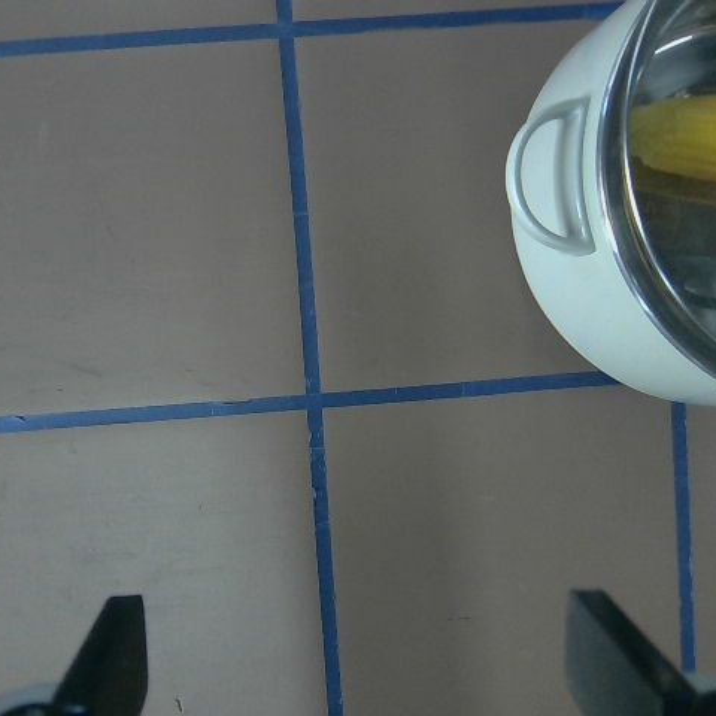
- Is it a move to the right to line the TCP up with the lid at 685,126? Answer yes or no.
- yes
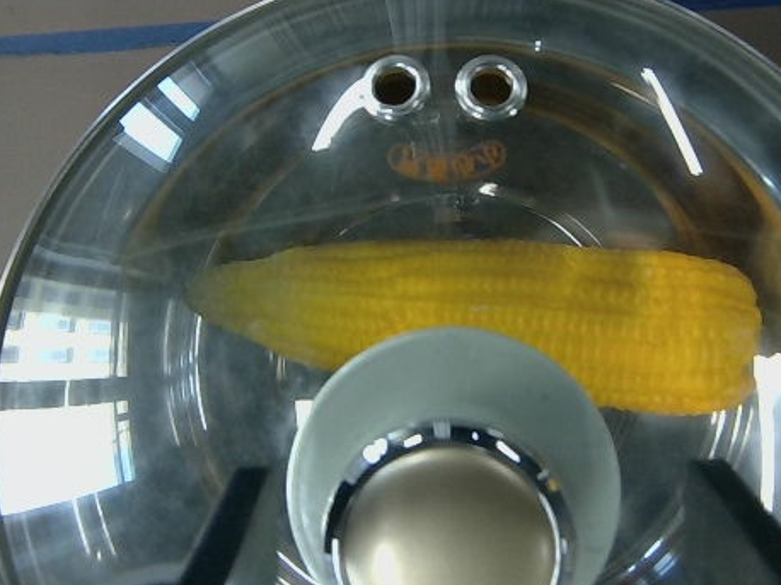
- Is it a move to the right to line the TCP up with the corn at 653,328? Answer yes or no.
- yes
